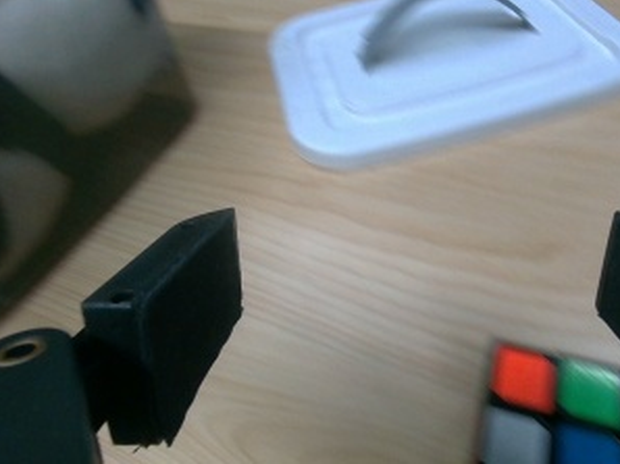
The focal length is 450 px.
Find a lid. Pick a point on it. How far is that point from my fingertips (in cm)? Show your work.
Where the fingertips would meet: at (409, 240), depth: about 11.2 cm
Lid: at (465, 63), depth: about 30.4 cm
Ahead = object depth - fingertip depth = 30.4 - 11.2 = 19.2 cm
Right of the fingertips: about 5.3 cm
Down from the fingertips: about -10.8 cm
Straight-line distance = sqrt(ahead^2 + right^2 + down^2) = sqrt(19.2^2 + 5.3^2 + (-10.8)^2) = 22.7 cm
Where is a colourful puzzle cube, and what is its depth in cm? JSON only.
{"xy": [577, 406], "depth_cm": 12.0}
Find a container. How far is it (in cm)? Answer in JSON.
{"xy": [36, 121], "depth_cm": 21.5}
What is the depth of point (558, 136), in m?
0.27
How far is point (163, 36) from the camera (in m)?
0.28
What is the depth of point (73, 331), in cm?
21.7
